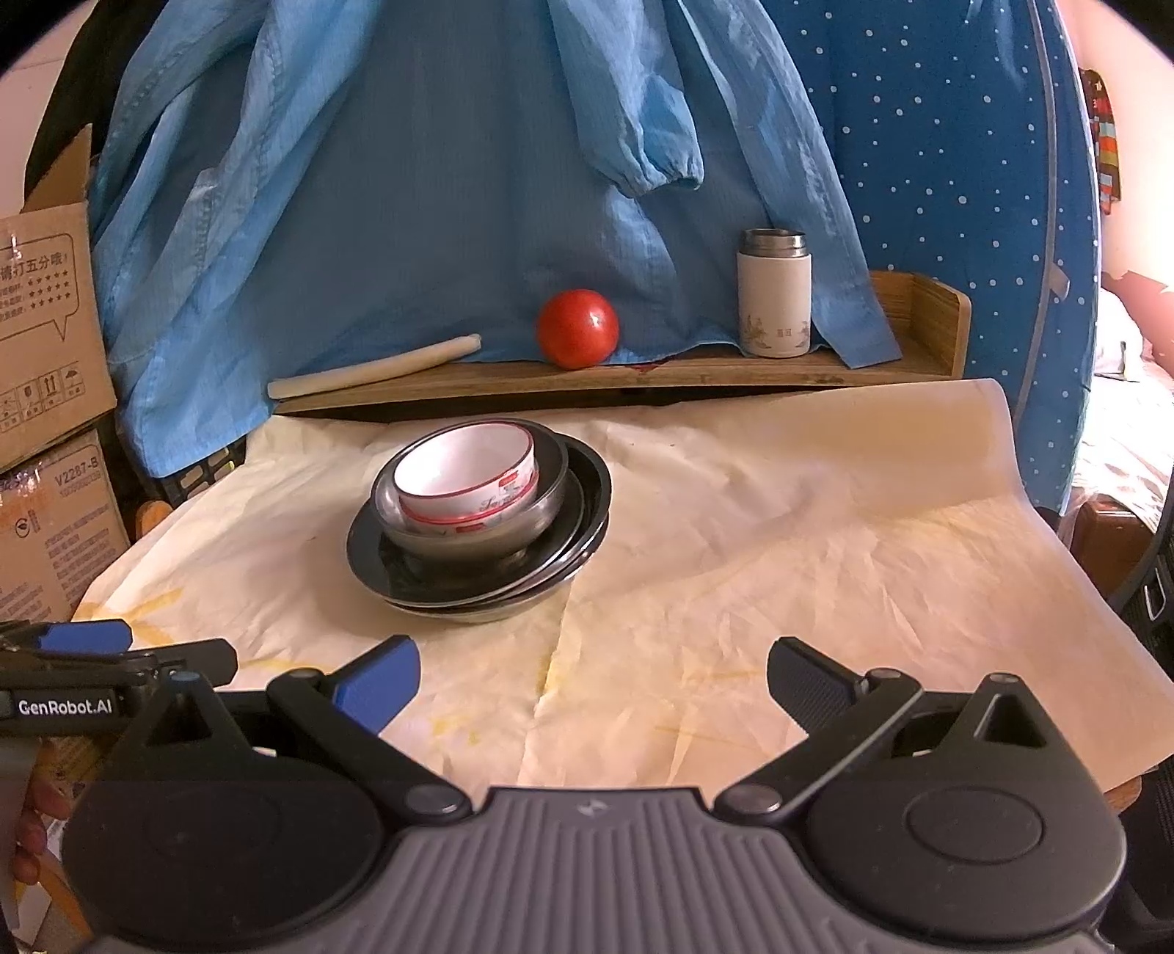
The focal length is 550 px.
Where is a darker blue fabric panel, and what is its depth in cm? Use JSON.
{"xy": [954, 147], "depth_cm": 32.8}
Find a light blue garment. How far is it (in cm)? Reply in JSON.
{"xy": [441, 184], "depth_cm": 41.5}
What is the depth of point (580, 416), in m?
0.473
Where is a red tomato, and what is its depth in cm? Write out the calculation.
Pixel: (578, 327)
Endpoints: (537, 337), (618, 321)
Size in pixels = √((618 - 537)² + (337 - 321)²) = 83 px
Real size ≈ 6.8 cm
Distance from the camera = focal length · real size / size in pixels = 550 · 6.8 / 83 = 45.1 cm
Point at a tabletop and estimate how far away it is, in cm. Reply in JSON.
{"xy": [844, 529], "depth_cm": 32.9}
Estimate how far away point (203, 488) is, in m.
0.458
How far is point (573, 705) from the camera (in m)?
0.240
